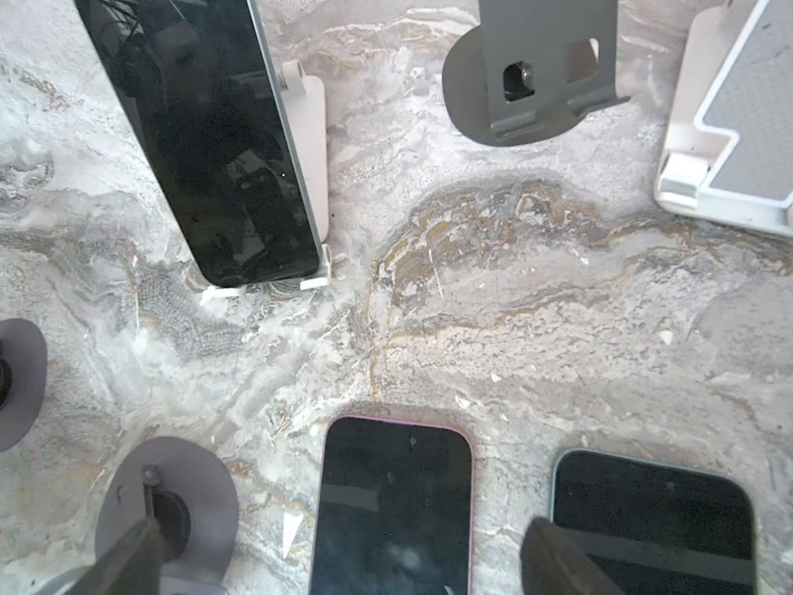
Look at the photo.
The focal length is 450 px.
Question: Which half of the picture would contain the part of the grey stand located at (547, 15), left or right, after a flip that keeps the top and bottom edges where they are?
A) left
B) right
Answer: A) left

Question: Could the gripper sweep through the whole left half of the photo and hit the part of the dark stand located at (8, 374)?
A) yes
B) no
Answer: A) yes

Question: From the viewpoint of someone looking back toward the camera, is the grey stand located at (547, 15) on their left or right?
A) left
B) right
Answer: A) left

